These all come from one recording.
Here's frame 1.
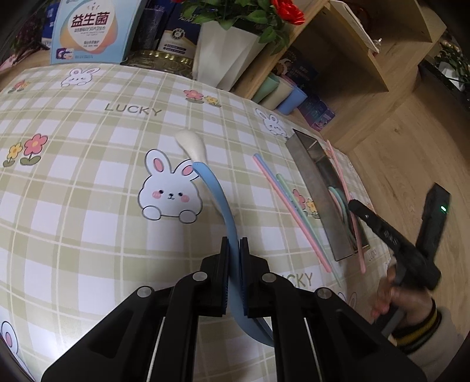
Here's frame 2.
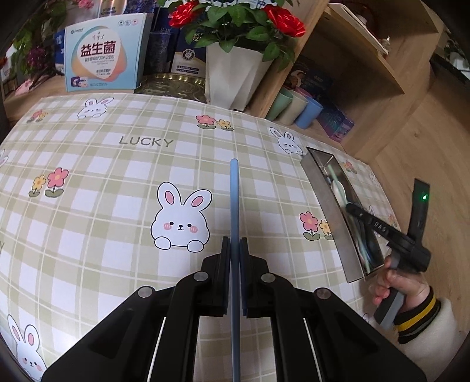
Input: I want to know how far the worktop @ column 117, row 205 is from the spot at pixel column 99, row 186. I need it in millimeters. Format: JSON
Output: {"estimate_mm": 45}
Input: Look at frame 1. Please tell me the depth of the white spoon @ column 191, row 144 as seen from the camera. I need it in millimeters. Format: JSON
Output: {"estimate_mm": 224}
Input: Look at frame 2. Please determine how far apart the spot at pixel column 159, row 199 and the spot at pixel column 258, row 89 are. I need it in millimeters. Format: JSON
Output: {"estimate_mm": 399}
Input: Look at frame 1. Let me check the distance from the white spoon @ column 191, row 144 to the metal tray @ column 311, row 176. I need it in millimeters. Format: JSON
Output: {"estimate_mm": 227}
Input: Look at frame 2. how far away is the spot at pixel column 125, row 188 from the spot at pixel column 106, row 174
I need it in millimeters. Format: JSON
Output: {"estimate_mm": 43}
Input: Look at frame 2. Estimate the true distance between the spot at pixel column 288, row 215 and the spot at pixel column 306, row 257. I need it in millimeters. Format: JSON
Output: {"estimate_mm": 73}
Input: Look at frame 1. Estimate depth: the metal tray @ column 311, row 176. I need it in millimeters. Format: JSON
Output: {"estimate_mm": 320}
